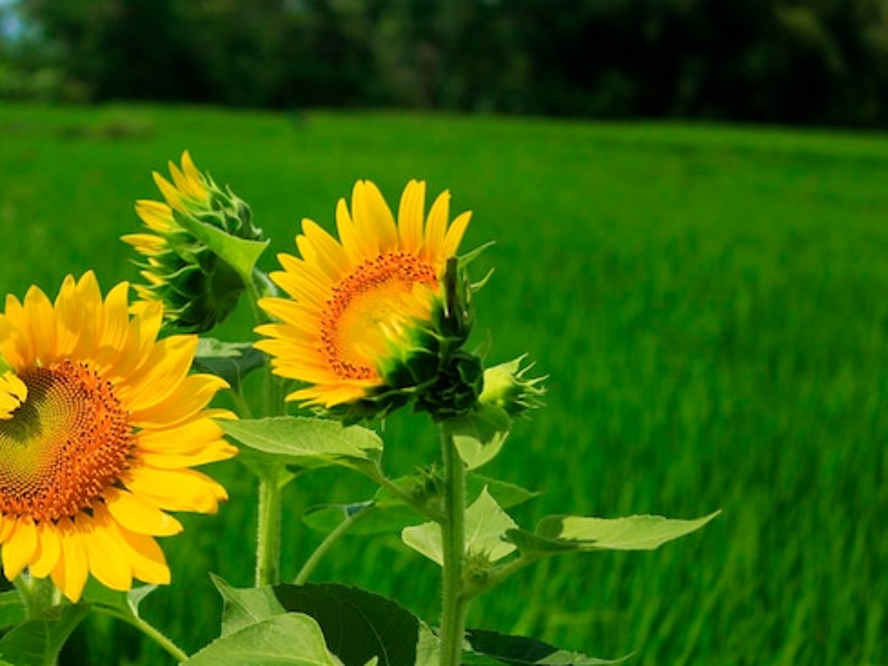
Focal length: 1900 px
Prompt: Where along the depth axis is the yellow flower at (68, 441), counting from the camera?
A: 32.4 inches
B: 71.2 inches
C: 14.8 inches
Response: A

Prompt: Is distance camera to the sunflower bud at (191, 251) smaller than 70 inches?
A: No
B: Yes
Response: B

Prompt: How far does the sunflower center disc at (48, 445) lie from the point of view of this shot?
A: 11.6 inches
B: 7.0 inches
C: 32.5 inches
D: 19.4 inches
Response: C

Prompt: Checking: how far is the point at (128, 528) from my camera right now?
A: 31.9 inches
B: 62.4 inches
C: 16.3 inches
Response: A

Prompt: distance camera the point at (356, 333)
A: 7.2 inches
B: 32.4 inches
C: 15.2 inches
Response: B

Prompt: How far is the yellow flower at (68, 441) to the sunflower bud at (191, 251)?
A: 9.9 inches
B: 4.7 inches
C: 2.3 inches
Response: B

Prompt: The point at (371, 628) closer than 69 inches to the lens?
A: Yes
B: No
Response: A

